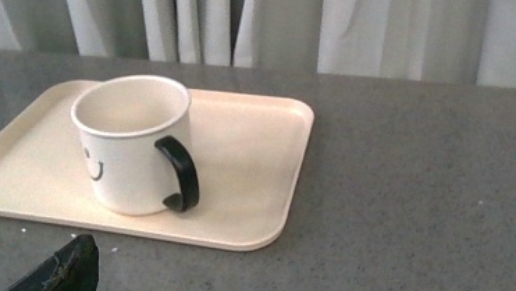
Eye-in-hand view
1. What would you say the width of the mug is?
3.3 inches
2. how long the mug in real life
4.8 inches
